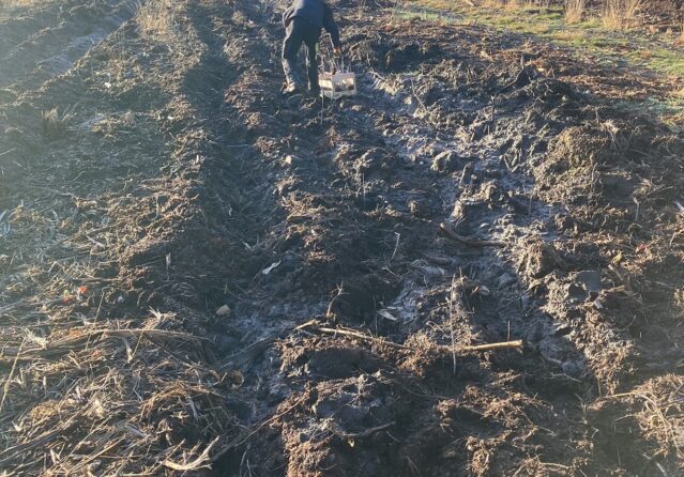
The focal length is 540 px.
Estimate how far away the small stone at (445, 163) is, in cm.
609.8
